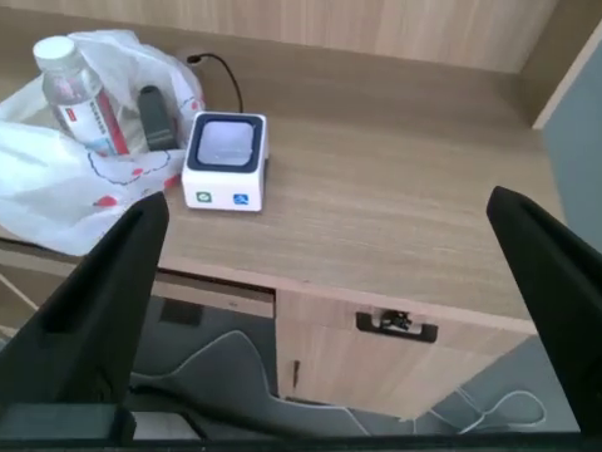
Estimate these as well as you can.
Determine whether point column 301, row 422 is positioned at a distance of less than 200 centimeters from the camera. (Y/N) Y
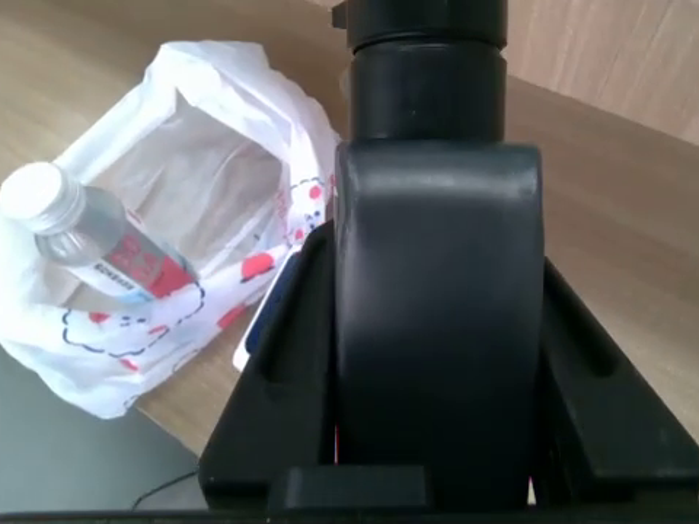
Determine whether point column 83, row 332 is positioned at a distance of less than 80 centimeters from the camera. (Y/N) Y
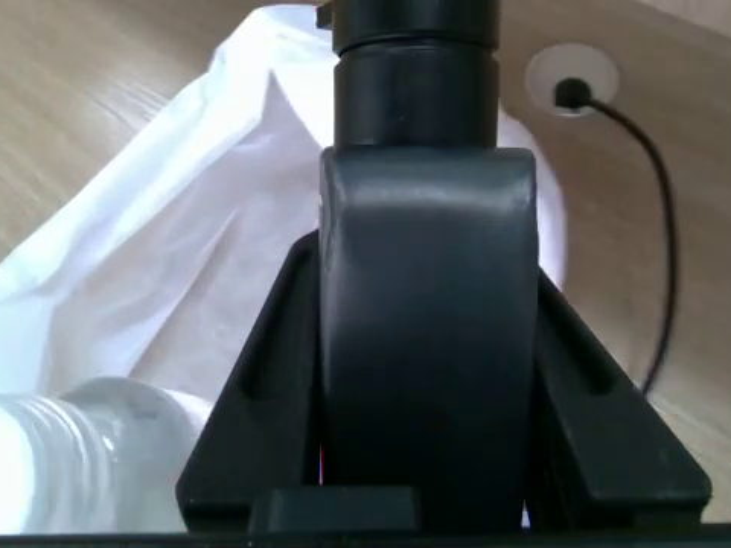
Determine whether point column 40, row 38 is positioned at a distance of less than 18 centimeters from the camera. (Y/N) N
